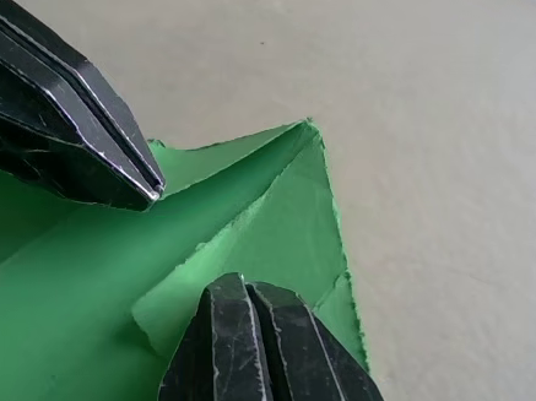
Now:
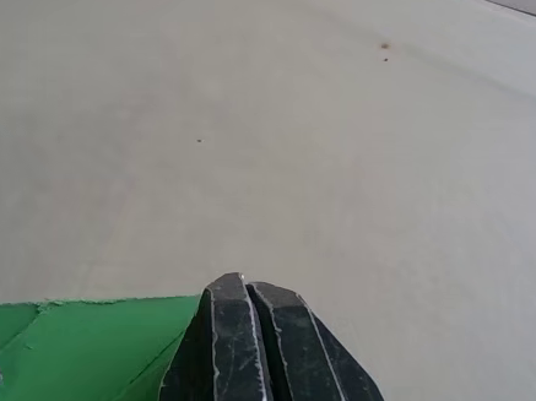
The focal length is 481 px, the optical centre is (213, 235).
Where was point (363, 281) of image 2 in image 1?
[396, 153]
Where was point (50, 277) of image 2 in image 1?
hidden
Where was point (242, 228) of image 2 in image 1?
[283, 107]
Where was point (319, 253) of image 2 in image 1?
[355, 129]
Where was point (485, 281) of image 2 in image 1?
[513, 160]
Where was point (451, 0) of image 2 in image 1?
out of view
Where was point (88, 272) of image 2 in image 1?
hidden
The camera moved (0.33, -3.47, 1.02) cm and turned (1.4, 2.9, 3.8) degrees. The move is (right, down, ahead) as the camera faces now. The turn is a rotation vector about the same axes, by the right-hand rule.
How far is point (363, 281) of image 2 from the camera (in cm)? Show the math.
In image 1: (396, 153)
Lens distortion: small
With the camera's turn undone = (396, 153) rotated by (-1.4, -2.9, -3.8) degrees = (363, 155)
Disparity in y = 155 − 281 = -126 px
Pixels from centre = 155 − 235 = -80 px
Depth = (focal length × move down − pixels from centre × move ahead) / disparity = (481 × (-3.47) − (-80) × 1.02) / (-126) = (-1669.07 − (-81.6)) / (-126) = -1587.47 / (-126) = 12.6 cm
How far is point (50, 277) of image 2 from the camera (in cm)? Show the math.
In image 1: hidden, so can't triangulate
Estimated depth ≈ 13.1 cm
